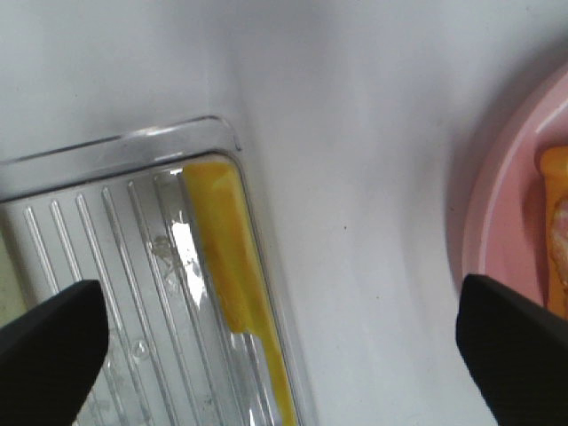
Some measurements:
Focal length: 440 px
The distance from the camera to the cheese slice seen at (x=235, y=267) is 19.8 cm.
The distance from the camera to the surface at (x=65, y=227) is 19.7 cm.
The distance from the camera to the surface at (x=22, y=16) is 18.2 cm.
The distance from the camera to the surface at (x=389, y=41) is 20.3 cm.
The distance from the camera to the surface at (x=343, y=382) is 22.7 cm.
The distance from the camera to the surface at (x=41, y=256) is 19.7 cm.
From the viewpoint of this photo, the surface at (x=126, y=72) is 19.0 cm away.
